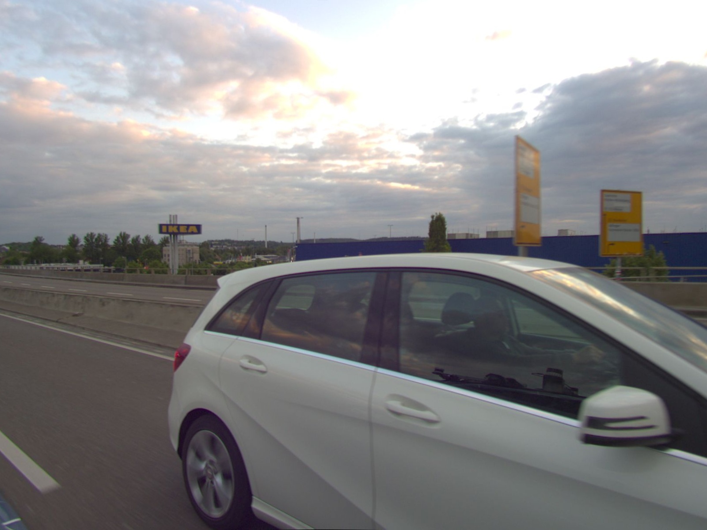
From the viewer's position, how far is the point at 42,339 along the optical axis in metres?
9.21

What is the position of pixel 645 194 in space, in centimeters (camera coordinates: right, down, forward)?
(1563, -369, 2471)

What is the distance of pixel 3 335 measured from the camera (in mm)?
9638

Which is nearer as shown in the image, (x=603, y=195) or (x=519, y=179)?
(x=519, y=179)

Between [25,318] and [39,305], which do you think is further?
[39,305]

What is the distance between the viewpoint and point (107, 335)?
9.74 metres

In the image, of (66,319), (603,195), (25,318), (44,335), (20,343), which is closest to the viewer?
(20,343)

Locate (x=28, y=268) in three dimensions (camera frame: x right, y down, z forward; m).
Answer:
(-38.93, 0.39, 50.44)

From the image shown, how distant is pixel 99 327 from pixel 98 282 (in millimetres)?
28491

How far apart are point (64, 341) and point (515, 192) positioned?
13192mm

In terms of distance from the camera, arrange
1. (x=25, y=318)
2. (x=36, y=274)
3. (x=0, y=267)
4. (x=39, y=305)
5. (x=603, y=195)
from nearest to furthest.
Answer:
1. (x=25, y=318)
2. (x=39, y=305)
3. (x=603, y=195)
4. (x=36, y=274)
5. (x=0, y=267)

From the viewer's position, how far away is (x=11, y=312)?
589 inches

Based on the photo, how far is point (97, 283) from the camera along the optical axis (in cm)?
3378

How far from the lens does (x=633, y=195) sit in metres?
25.2

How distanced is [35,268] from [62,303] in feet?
147

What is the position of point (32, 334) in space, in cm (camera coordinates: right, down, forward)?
(-743, 157, 976)

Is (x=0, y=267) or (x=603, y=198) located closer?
(x=603, y=198)

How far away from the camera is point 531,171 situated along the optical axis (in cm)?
1610

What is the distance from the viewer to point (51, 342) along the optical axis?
8.79 meters

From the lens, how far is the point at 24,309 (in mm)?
14959

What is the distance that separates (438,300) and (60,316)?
13.9 meters

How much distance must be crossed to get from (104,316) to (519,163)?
14.2 meters

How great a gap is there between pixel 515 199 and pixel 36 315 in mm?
15810
